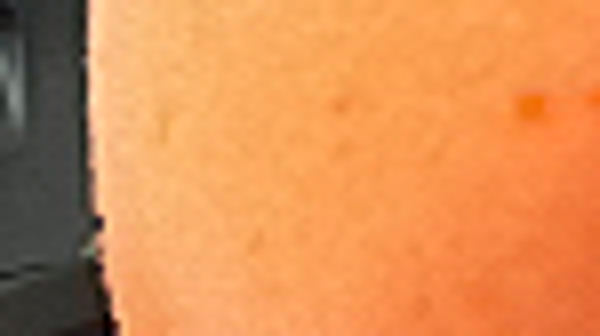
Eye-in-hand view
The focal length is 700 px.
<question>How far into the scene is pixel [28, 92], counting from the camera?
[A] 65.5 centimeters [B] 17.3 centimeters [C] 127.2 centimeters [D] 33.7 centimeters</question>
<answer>[A] 65.5 centimeters</answer>
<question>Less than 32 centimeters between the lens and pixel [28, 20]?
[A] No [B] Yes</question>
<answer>[A] No</answer>
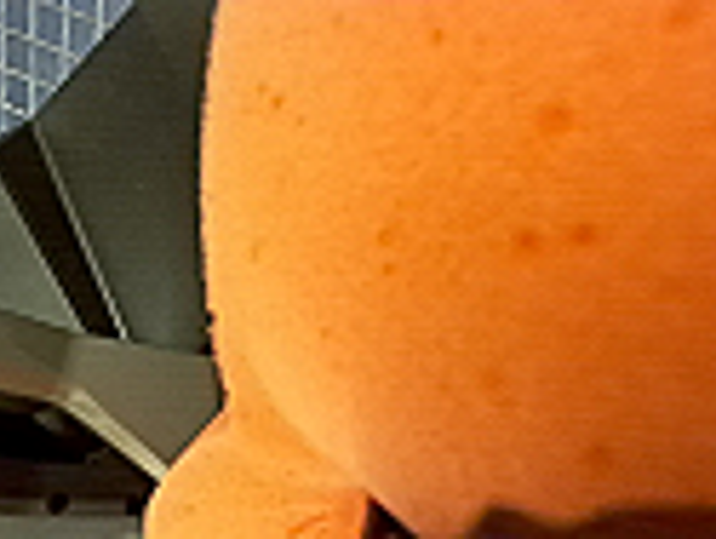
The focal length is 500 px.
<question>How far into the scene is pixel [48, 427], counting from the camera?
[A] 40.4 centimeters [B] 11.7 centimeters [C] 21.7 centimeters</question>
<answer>[C] 21.7 centimeters</answer>
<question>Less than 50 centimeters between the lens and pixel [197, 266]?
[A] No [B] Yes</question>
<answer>[B] Yes</answer>
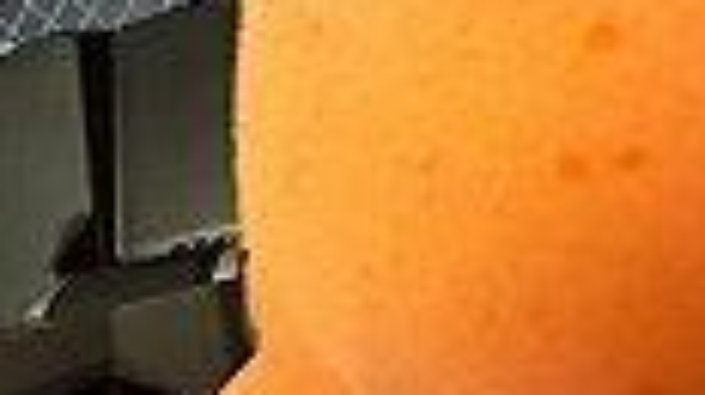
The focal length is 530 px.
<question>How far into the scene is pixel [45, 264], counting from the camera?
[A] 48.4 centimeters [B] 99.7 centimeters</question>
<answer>[A] 48.4 centimeters</answer>
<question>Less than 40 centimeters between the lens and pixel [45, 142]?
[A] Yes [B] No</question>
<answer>[B] No</answer>
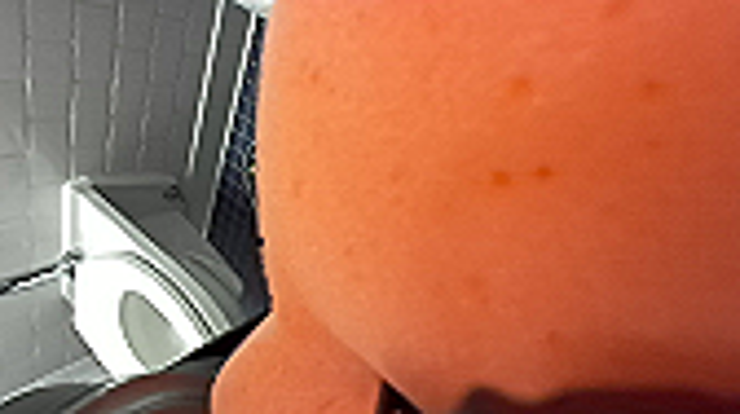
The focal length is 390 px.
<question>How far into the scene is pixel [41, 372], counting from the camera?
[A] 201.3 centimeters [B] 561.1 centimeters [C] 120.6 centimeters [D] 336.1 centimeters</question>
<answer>[C] 120.6 centimeters</answer>
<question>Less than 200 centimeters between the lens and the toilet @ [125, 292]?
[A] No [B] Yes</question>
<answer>[B] Yes</answer>
